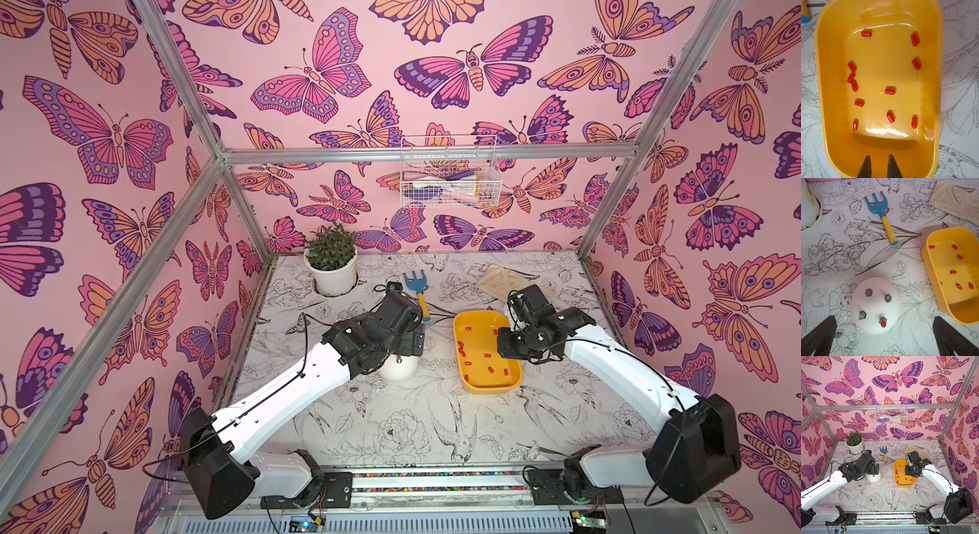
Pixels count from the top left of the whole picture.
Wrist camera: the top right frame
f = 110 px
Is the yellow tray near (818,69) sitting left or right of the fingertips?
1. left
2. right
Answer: 1
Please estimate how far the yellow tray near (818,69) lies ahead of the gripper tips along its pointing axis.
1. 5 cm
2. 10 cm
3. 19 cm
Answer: 2
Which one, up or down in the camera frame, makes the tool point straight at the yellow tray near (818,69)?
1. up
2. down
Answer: 1
